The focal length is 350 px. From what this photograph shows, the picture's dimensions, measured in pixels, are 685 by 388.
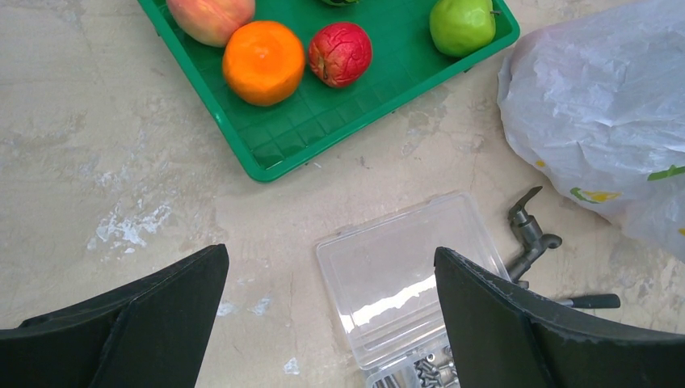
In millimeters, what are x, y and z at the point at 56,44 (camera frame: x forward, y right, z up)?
(340, -289, 151)

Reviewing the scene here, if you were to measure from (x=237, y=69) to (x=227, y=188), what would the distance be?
119mm

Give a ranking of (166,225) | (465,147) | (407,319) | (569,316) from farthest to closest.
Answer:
(465,147), (407,319), (166,225), (569,316)

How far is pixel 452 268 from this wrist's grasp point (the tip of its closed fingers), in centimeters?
5.2

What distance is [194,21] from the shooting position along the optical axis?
12.71 inches

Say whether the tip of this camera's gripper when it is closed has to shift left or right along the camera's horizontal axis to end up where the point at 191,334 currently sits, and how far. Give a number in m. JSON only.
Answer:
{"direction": "left", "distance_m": 0.043}

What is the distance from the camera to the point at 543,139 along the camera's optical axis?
1.248 feet

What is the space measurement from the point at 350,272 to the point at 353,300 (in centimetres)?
3.1

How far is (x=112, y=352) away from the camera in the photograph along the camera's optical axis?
0.244 feet

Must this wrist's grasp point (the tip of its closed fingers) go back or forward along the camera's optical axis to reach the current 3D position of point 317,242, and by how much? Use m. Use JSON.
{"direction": "forward", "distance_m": 0.229}

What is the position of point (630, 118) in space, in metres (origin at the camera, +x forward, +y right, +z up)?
(0.342, 0.281, 0.078)

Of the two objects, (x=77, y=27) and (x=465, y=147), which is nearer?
(x=77, y=27)

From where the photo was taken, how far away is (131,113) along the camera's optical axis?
34.8 cm

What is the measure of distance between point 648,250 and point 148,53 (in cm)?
70.3

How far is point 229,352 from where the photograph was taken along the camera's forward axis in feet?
1.109

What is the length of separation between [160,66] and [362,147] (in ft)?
0.765

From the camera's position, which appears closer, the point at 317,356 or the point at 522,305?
the point at 522,305

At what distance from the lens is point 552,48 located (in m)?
0.369

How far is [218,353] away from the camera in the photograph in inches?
13.19

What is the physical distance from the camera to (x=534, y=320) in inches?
2.85

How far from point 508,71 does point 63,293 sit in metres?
0.527

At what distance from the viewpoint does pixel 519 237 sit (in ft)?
1.437

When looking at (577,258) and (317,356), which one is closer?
(317,356)

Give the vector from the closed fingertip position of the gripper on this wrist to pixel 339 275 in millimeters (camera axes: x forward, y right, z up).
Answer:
(230, -1, -61)

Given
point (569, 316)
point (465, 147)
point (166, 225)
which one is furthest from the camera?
point (465, 147)

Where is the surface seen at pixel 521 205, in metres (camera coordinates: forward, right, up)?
(0.429, 0.215, -0.011)

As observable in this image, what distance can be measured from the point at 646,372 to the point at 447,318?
0.273ft
